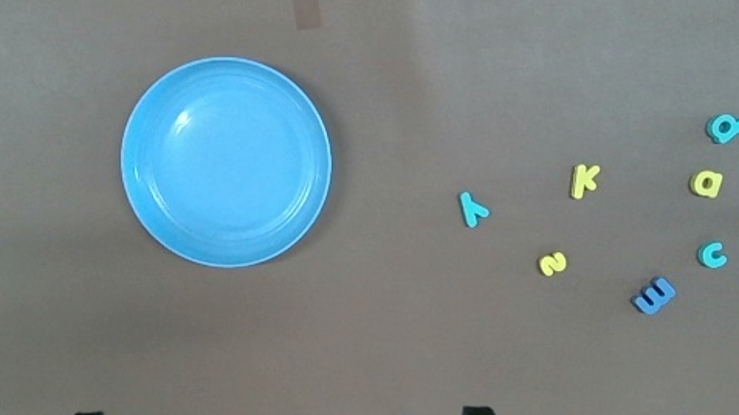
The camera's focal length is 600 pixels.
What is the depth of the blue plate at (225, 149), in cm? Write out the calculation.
True size ≈ 19.8 cm
Edge pixels: (226, 58), (226, 267)
Size in the image = 267 - 58 = 209 px
Depth = focal length · true size / size in the image = 600 · 19.8 / 209 = 56.8 cm
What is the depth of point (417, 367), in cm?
61.2
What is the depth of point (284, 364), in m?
0.614
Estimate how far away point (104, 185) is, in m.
0.593
